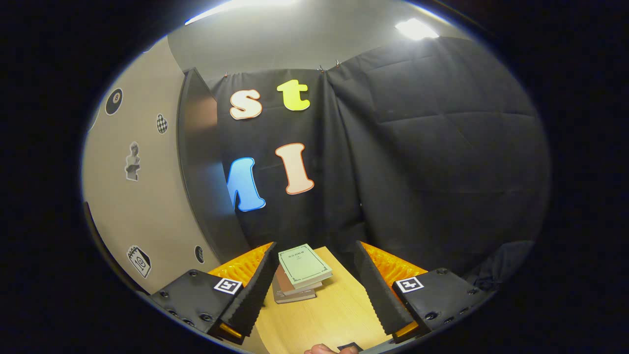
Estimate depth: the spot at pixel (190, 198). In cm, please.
25.0 cm
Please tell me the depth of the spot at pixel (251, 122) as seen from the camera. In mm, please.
738 mm
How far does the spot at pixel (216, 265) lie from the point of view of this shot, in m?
0.262 m
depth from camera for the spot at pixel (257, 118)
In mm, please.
752 mm
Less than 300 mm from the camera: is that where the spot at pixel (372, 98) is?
no
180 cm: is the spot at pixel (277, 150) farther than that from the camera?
no
